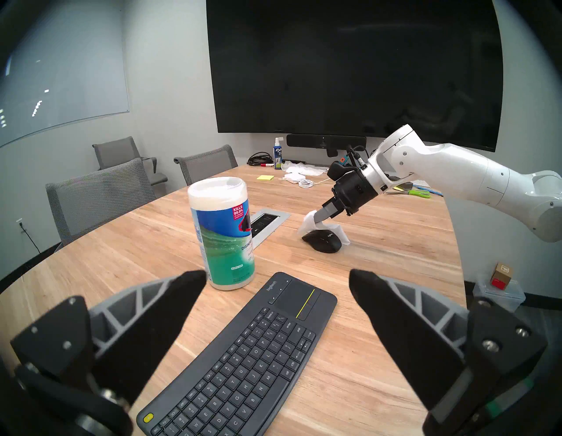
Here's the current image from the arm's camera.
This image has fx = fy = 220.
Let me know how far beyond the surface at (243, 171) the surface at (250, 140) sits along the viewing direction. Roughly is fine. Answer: about 1 ft
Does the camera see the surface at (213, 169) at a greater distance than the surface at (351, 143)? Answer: yes
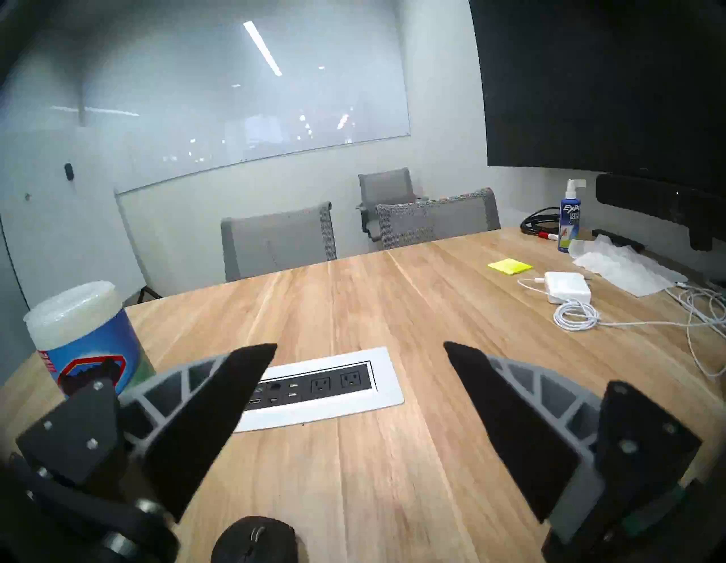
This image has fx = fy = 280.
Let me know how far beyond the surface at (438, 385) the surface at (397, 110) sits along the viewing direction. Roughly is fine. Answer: about 7 ft
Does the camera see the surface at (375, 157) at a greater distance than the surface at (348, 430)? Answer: yes
